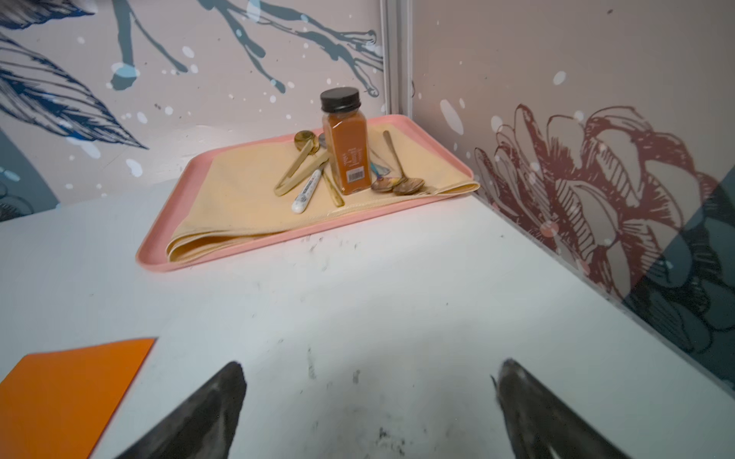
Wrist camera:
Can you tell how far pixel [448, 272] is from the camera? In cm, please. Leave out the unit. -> 23.0
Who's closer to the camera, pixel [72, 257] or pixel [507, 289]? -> pixel [507, 289]
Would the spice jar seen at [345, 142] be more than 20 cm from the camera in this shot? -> Yes
